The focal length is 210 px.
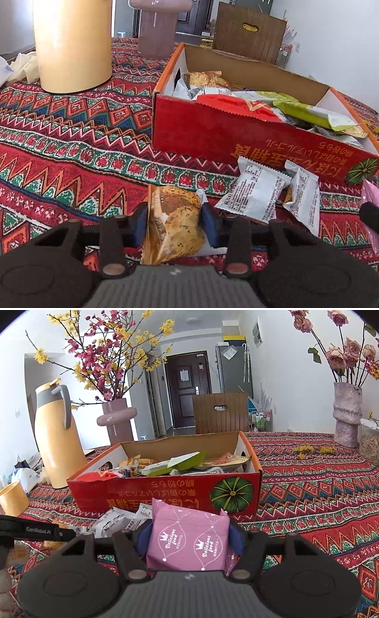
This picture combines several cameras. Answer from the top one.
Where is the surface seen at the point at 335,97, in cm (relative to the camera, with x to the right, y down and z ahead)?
(29.8, -11.4, 34.6)

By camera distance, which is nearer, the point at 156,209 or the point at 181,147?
the point at 156,209

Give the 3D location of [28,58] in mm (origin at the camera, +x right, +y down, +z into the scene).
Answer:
(-330, -201, 311)

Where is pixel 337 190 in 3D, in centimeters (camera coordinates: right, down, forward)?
(20.8, 5.0, 24.0)

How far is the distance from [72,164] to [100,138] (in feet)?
0.17

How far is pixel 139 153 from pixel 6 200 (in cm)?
15.6

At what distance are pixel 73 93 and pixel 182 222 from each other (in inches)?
11.64

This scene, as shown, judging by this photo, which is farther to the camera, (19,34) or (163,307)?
(19,34)

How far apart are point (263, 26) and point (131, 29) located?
8.411 ft

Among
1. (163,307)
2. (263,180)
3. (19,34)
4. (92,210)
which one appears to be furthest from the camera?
(19,34)

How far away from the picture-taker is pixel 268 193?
0.18m

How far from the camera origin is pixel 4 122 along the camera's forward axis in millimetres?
224

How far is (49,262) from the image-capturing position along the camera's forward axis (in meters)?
0.05

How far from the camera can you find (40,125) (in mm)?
230

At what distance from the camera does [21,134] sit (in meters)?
0.21

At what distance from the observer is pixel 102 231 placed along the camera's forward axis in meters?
0.08

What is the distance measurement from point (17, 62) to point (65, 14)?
204mm

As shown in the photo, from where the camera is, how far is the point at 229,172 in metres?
0.23

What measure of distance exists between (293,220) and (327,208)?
6.5 cm

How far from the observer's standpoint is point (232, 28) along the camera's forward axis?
1.01 metres

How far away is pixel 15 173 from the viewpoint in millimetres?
171

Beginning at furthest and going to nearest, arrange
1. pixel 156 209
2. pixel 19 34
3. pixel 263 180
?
pixel 19 34 → pixel 263 180 → pixel 156 209
